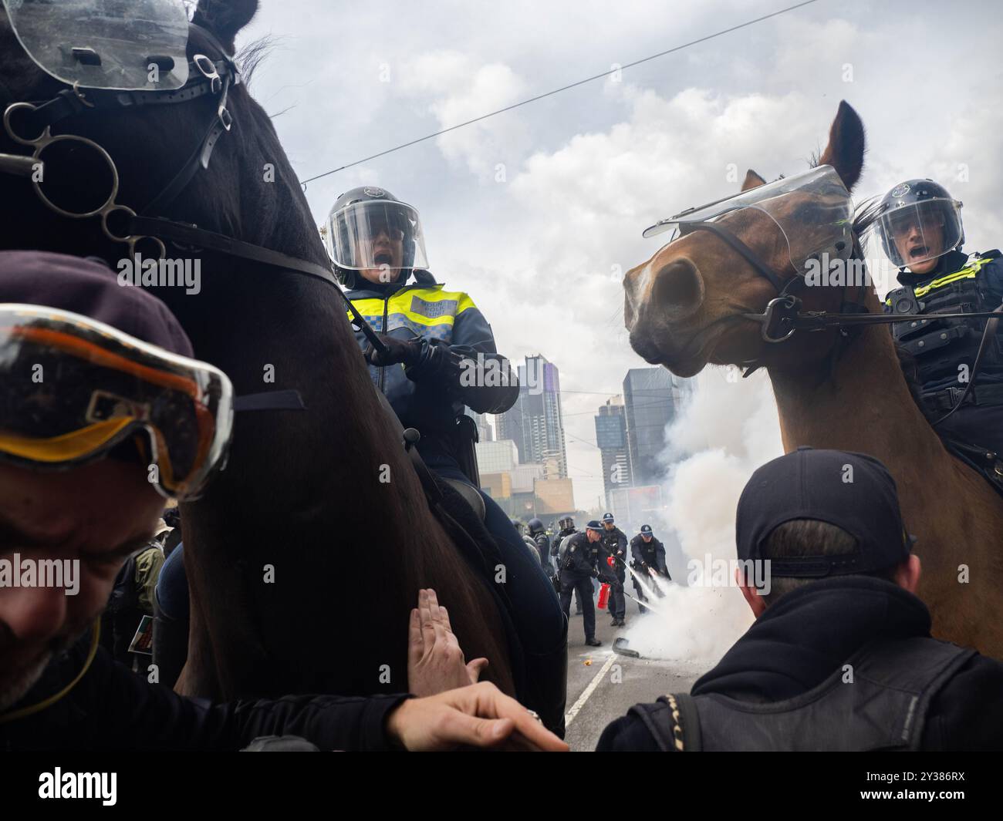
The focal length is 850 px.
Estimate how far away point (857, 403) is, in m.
1.93
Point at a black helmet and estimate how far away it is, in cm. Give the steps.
Pixel: (365, 229)
Opposite edges: (324, 223), (424, 244)
Apparent size = sqrt((424 - 324)^2 + (244 - 223)^2) = 102 px
Physical size: about 26.6 cm
Distance from the camera = focal length * physical size / apparent size = 850 * 26.6 / 102 = 221.7 cm
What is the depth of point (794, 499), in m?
1.28
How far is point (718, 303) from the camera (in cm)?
194.7
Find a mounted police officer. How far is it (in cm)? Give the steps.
Pixel: (440, 386)
Opposite edges: (355, 190), (560, 711)
Apparent size = sqrt((560 - 355)^2 + (711 - 190)^2) = 560 px
Physical size: about 134.6 cm
Distance from the camera = focal length * physical size / apparent size = 850 * 134.6 / 560 = 204.3 cm
